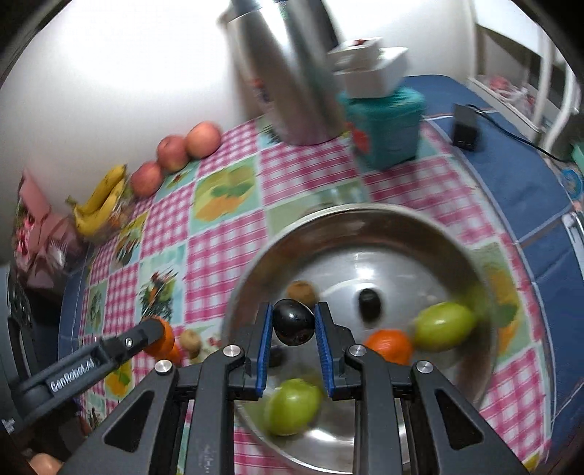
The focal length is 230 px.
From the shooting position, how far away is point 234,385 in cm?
6.3

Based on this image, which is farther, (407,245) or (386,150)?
(386,150)

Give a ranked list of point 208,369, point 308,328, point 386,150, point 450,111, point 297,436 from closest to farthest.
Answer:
point 208,369, point 308,328, point 297,436, point 386,150, point 450,111

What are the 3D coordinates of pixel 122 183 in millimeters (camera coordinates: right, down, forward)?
(-393, -157, 395)

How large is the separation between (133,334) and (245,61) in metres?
0.313

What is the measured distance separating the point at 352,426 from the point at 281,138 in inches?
14.66

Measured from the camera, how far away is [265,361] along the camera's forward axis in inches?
3.07

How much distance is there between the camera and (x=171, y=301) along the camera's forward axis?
0.264 meters

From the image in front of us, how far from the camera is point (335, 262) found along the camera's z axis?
211 millimetres

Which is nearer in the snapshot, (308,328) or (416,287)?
(308,328)

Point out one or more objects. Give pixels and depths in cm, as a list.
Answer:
- small dark fruit (369, 303): 16.4 cm
- dark plum (292, 322): 11.6 cm

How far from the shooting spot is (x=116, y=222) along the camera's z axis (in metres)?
0.390

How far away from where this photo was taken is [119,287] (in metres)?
0.324

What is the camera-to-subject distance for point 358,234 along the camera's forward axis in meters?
0.202

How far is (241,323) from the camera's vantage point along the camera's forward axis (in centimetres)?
19.4

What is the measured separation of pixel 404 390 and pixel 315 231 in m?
0.161

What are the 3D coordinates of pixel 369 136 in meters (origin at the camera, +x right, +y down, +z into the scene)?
(0.082, -0.121, 0.202)

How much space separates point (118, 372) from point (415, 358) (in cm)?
41.3
